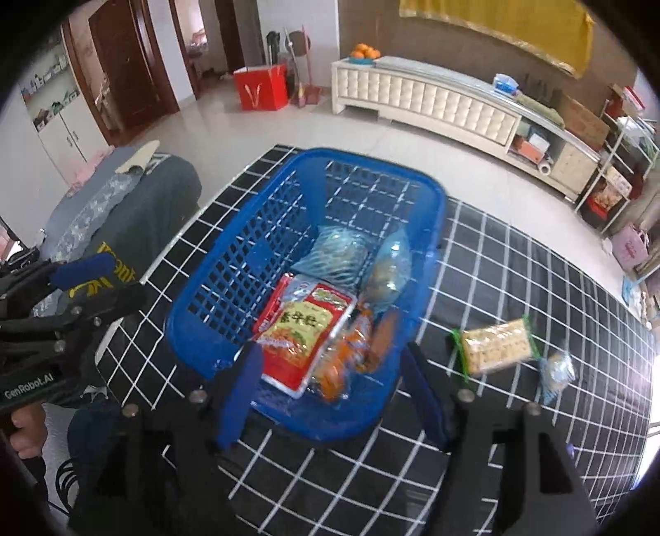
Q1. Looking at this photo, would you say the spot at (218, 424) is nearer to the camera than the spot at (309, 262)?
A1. Yes

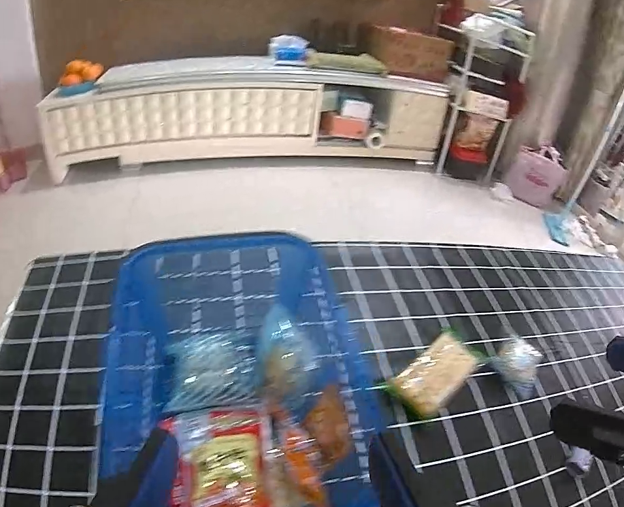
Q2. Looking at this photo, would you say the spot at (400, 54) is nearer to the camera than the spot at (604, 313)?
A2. No

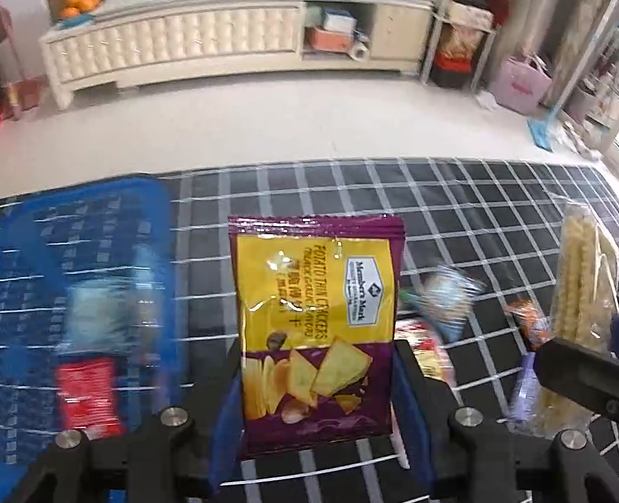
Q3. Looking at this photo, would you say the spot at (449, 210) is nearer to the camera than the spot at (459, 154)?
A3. Yes

